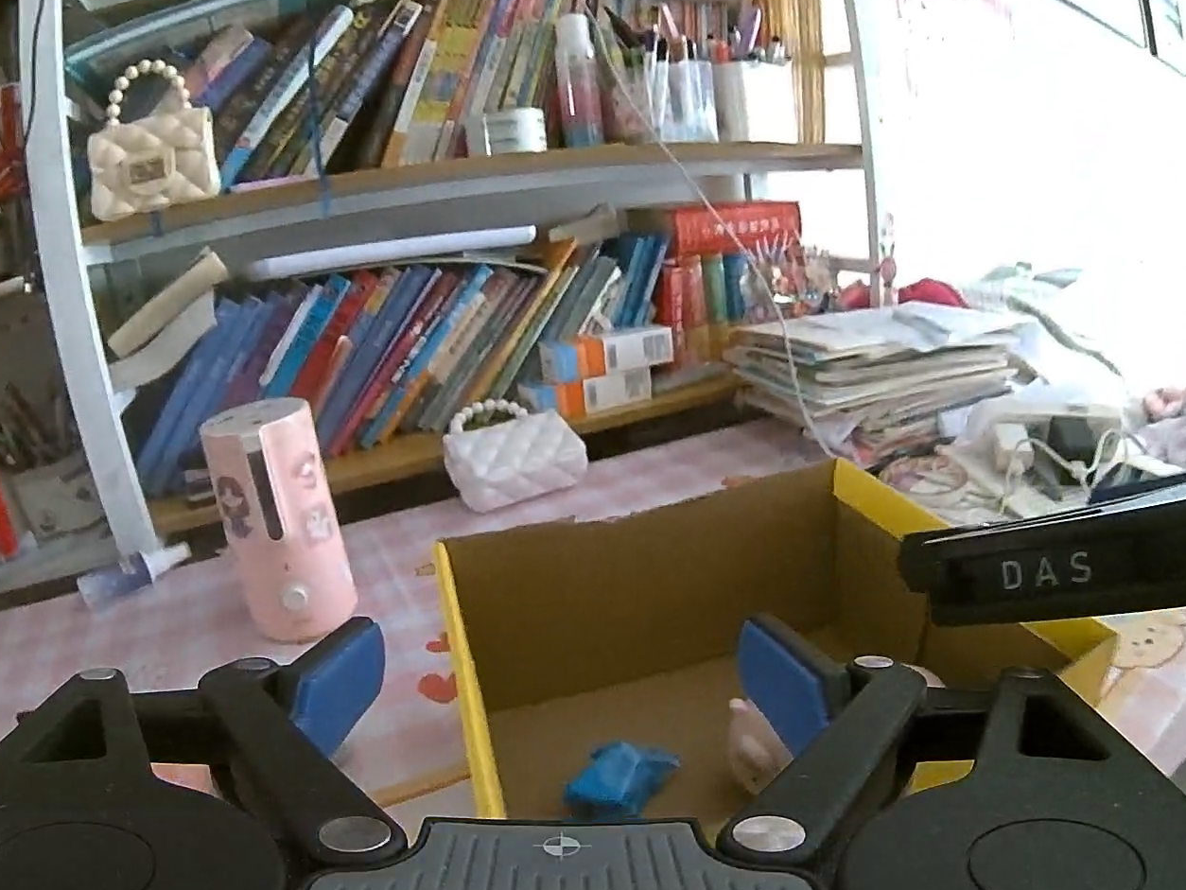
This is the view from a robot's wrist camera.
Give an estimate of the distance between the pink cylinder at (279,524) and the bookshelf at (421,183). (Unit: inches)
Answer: 15.5in
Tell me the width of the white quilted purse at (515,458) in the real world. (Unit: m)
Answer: 0.130m
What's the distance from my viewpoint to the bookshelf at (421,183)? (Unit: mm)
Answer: 669mm
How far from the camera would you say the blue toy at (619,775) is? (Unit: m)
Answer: 0.308m
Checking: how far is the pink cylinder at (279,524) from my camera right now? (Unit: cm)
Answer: 44.9cm
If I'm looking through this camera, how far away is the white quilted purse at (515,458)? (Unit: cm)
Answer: 66.2cm
